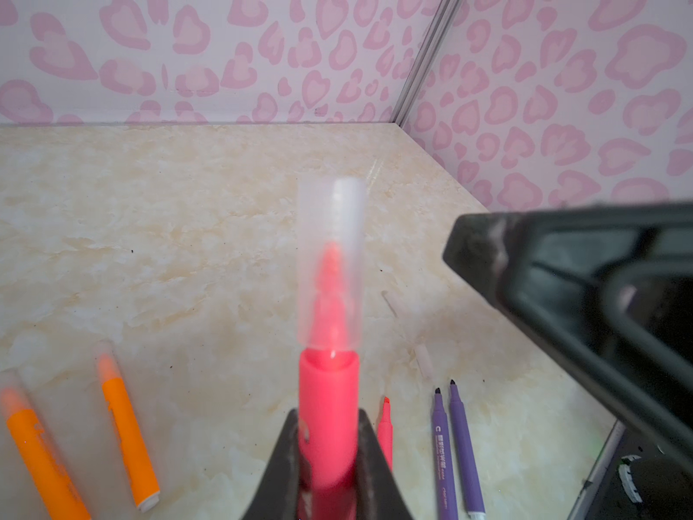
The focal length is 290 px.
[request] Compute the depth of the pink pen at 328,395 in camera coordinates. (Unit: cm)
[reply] Approximately 6.6 cm
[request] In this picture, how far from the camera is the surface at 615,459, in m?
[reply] Approximately 0.378 m
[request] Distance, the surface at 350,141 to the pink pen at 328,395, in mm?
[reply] Approximately 664 mm
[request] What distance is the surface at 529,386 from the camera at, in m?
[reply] Approximately 0.410 m
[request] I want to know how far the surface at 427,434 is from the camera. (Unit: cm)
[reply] Approximately 31.8 cm
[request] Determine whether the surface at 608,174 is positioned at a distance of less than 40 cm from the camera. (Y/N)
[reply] N
